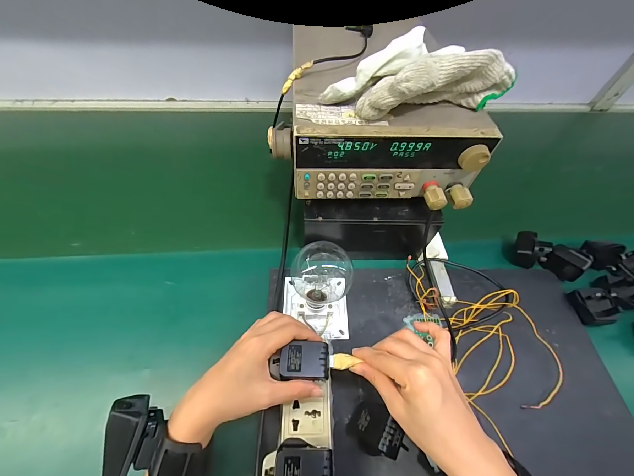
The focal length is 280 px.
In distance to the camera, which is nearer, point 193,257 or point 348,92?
point 348,92

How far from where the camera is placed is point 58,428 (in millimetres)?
303

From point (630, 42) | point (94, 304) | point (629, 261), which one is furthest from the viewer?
point (630, 42)

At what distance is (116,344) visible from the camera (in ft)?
1.16

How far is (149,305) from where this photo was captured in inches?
14.90

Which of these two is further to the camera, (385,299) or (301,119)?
(385,299)

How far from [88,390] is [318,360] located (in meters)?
0.28

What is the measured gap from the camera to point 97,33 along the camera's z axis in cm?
134.7

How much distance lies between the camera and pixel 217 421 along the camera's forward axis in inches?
9.38

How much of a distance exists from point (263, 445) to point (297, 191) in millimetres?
281

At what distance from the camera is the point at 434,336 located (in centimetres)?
26.7

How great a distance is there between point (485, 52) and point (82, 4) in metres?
1.90

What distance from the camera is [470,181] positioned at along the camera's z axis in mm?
327

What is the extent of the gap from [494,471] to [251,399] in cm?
19.6

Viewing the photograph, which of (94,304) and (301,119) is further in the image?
(94,304)

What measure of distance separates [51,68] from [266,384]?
6.572ft

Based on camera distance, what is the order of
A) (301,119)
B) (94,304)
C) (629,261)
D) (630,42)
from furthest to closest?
(630,42) > (629,261) > (94,304) > (301,119)

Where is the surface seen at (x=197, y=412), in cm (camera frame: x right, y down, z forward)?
(-10.4, 15.1, 23.9)

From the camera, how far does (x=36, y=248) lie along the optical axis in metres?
0.72

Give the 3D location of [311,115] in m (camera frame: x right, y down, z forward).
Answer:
(-0.005, -0.126, 0.284)

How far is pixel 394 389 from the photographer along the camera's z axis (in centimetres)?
24.2

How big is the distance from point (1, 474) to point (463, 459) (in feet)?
1.44

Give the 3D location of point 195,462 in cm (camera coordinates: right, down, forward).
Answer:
(-10.1, 18.7, 23.0)
